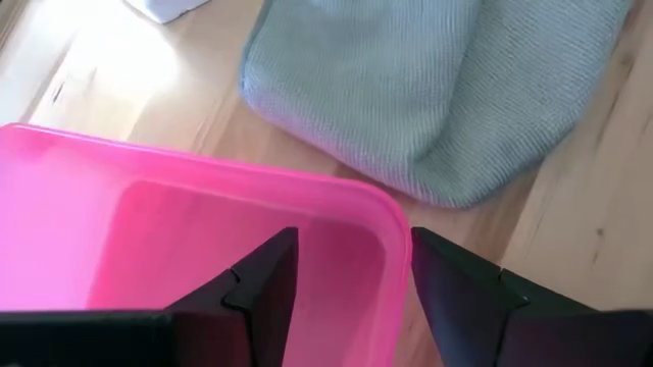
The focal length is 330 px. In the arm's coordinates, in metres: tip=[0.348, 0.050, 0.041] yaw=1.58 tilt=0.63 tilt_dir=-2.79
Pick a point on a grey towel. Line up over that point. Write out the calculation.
Grey towel: at (434, 88)
Spot straight below the gripper: (376, 251)
Offset right in the picture ≈ 0.032 m
Offset up in the picture ≈ 0.078 m
Picture right, in the arm's axes = (cos(yaw), sin(yaw)) = (cos(1.58), sin(1.58)) = (-0.009, 1.000)
Picture up, in the arm's axes = (-sin(yaw), cos(yaw)) = (-1.000, -0.009)
Move = offset right · picture right + offset up · picture up = 0.032 · (-0.009, 1.000) + 0.078 · (-1.000, -0.009) = (-0.078, 0.031) m
New position = tip + move = (0.348, 0.050) + (-0.078, 0.031) = (0.270, 0.081) m
Distance to move = √((-0.078)² + 0.031²) = 0.084 m
Already lined up (within 0.02 m)? 0.084 ≥ 0.02, so no
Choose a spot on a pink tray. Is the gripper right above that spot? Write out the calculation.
Pink tray: at (130, 219)
Spot straight below the gripper: (376, 251)
Offset right in the picture ≈ -0.145 m
Offset up in the picture ≈ 0.020 m
Picture right, in the arm's axes = (cos(yaw), sin(yaw)) = (cos(1.58), sin(1.58)) = (-0.009, 1.000)
Picture up, in the arm's axes = (-sin(yaw), cos(yaw)) = (-1.000, -0.009)
Move = offset right · picture right + offset up · picture up = -0.145 · (-0.009, 1.000) + 0.020 · (-1.000, -0.009) = (-0.019, -0.145) m
New position = tip + move = (0.348, 0.050) + (-0.019, -0.145) = (0.329, -0.095) m
Distance to move = √((-0.019)² + (-0.145)²) = 0.146 m
Lined up (within 0.02 m)? 0.146 ≥ 0.02, so no
